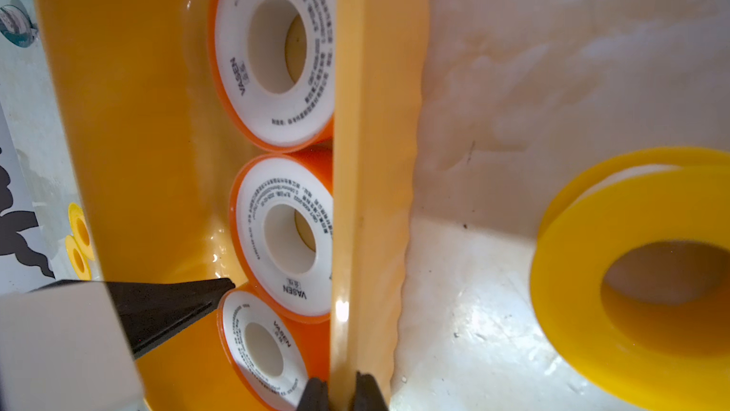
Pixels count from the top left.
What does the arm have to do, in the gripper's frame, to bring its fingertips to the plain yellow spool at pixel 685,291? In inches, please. right: 3.7, then up: 1.2, then forward: 0.3
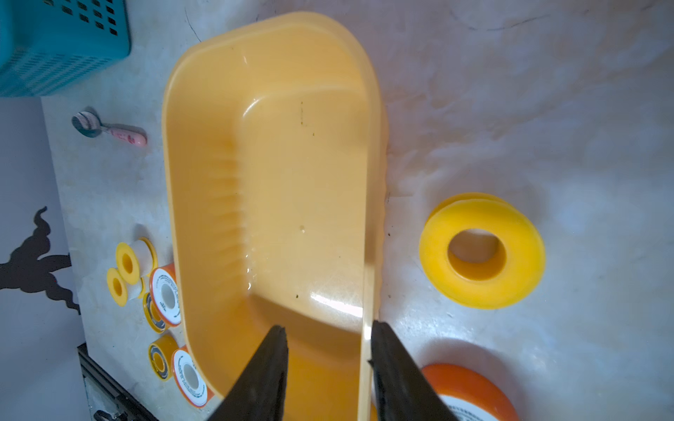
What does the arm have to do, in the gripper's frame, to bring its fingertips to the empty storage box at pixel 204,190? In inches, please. left: 4.4, then up: 0.3, then forward: 4.9
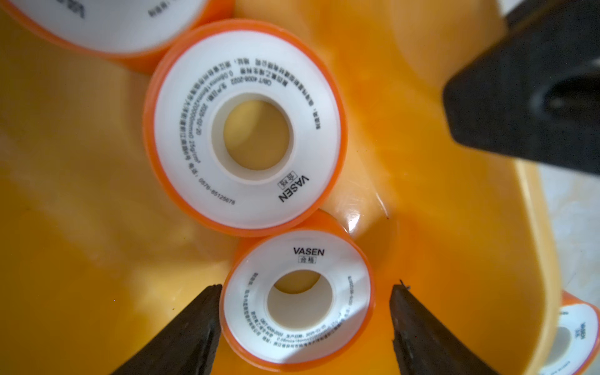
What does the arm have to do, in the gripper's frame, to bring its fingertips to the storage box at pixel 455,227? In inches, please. right: 2.4, then up: 1.4, then forward: 0.1
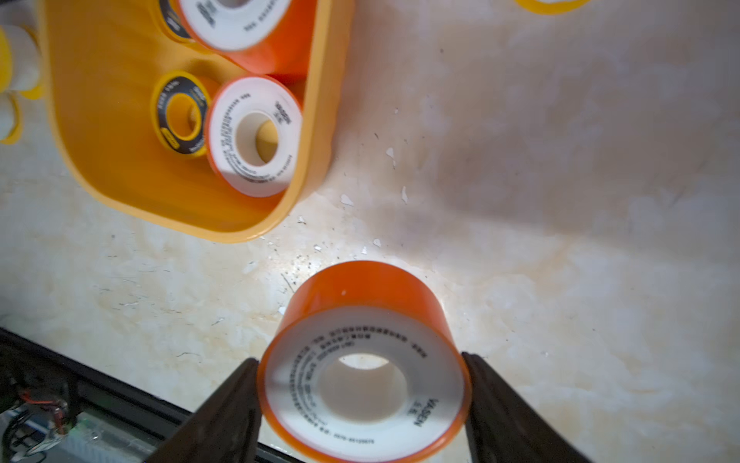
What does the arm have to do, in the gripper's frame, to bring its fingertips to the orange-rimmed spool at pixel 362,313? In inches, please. left: 0.0, then up: 1.3, then back: 0.2
